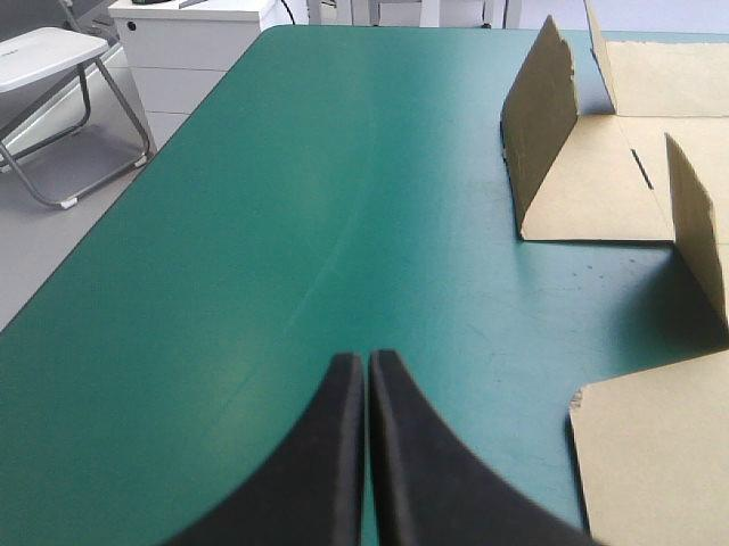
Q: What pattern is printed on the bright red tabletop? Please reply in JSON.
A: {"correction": "The tabletop is green, not red", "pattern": "none visible, it looks plain"}
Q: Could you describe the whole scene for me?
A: A large, smooth work surface fills most of the view, with several tan cardboard-like pieces standing and lying along its right side. Two dark, slim gripper fingers reach in from the bottom. Beyond the surface there is a grey floor and some white furniture.
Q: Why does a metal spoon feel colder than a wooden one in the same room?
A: Metal conducts heat away from your hand faster than wood does, so it feels colder.
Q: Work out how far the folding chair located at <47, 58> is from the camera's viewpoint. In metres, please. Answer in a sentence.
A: In camera coordinates, the folding chair located at <47, 58> has a depth of 1.685 m.
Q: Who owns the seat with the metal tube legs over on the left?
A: The photo can't show who owns that seat.
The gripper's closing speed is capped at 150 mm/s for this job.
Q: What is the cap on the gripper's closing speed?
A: The closing speed is capped at 150 mm/s.
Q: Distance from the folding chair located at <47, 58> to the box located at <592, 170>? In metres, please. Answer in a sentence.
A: The distance from the box located at <592, 170> to the folding chair located at <47, 58> is 1.724 m.
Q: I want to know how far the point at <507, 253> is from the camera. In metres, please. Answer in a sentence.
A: In this image, the depth of the point at <507, 253> is roughly 0.396 m.
